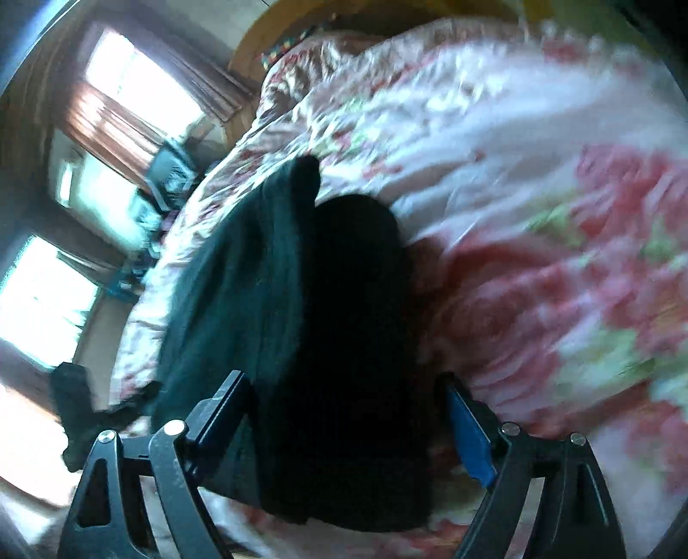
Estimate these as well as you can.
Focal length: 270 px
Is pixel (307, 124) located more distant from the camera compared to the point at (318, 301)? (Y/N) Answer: Y
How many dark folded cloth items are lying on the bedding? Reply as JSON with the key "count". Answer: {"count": 1}
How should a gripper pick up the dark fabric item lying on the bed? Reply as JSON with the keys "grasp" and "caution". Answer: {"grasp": "pinch a fold of the dark fabric and lift gently", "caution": "avoid catching the bedding underneath"}
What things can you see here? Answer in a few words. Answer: Dark folded cloth, floral bedding, windows, curtains, black gripper fingers
